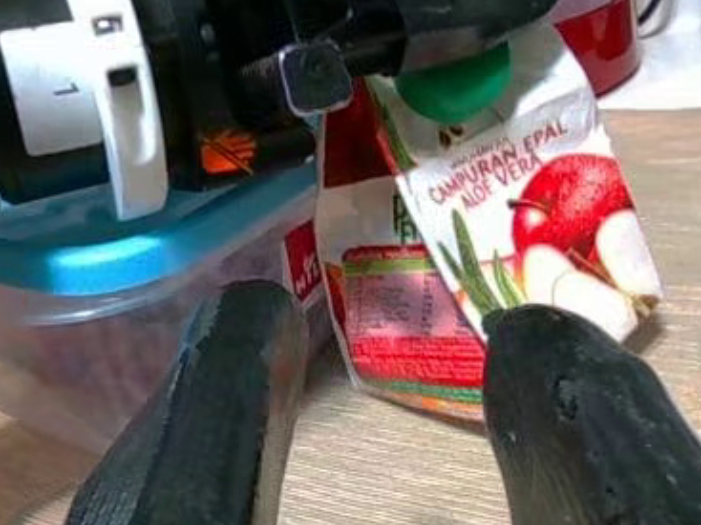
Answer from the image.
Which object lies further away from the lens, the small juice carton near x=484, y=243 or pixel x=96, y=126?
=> the small juice carton near x=484, y=243
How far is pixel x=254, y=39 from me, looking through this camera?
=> about 150 mm
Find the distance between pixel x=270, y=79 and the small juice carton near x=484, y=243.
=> about 81 mm
